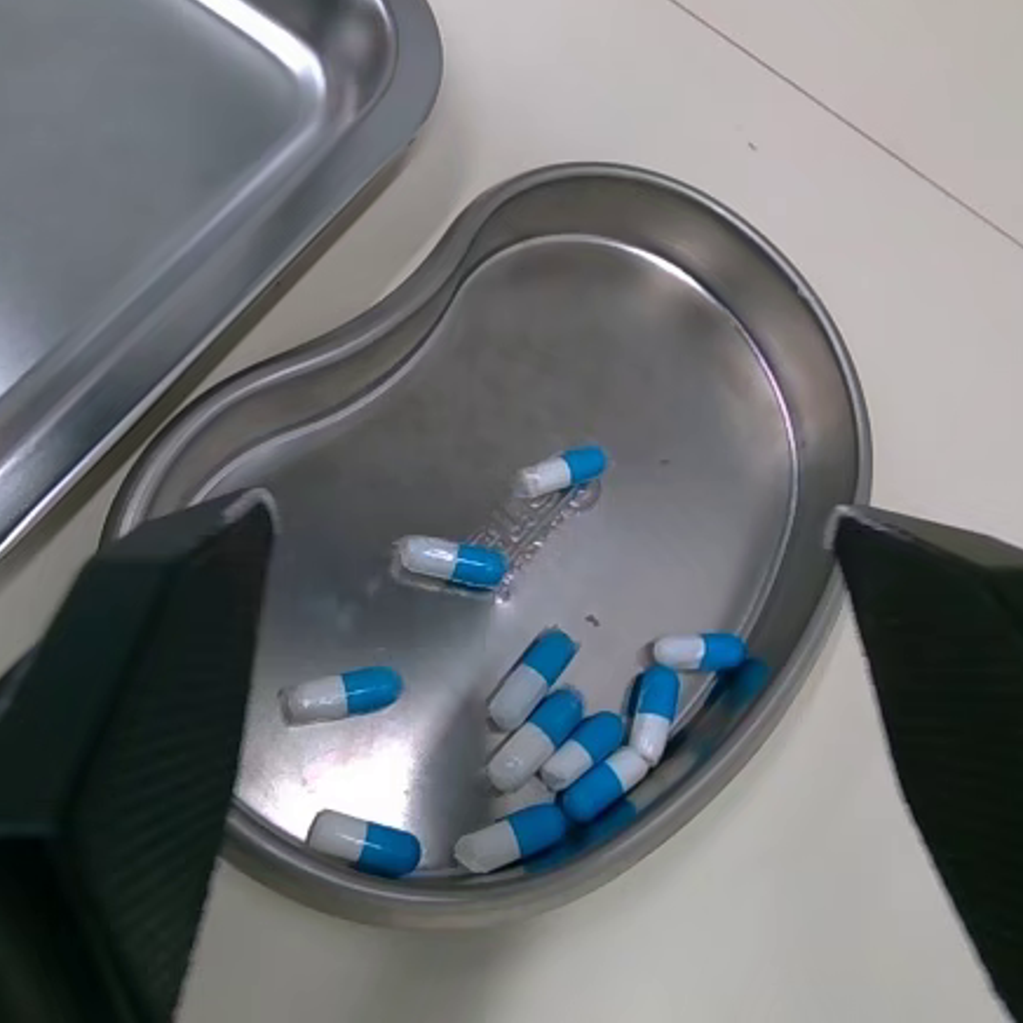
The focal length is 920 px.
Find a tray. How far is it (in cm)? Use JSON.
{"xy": [604, 306], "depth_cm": 22.1}
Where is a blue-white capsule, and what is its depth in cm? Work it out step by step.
Location: (374, 848)
Opposite edges: (309, 829), (417, 861)
Apparent span = sqrt((417 - 309)^2 + (861 - 829)^2) = 113 px
Actual span: about 1.9 cm
Distance from the camera = focal length * actual span / apparent span = 920 * 1.9 / 113 = 15.5 cm
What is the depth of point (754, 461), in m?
0.22
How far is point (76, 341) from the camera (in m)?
0.18
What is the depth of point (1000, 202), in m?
0.29
